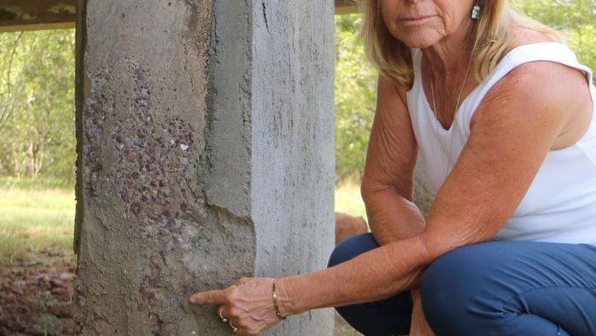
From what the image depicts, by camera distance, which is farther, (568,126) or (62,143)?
(62,143)

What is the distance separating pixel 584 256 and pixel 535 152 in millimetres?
306

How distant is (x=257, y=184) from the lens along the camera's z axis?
2476 mm

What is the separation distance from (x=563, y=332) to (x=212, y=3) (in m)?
1.23

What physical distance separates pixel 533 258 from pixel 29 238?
6.74 m

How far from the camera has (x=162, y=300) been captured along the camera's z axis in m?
2.48

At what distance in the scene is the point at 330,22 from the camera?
345 centimetres

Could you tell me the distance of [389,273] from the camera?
7.71 ft

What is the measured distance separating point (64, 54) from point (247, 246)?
18.6 m

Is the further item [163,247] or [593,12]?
[593,12]

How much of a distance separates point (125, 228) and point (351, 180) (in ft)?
55.4

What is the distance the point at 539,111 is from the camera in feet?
7.40

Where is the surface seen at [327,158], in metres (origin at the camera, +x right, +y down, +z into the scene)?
(0.10, -0.03, 3.38)

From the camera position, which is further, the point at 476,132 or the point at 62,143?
the point at 62,143

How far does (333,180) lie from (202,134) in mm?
1251

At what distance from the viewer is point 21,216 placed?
10.8 metres

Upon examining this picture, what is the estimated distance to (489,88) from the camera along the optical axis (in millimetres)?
2345

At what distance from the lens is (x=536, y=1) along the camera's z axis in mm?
23687

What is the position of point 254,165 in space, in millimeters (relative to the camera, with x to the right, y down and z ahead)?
(-117, -7, 2451)

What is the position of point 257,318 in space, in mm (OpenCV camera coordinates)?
(-104, 387, 2358)

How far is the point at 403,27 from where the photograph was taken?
2.45 metres
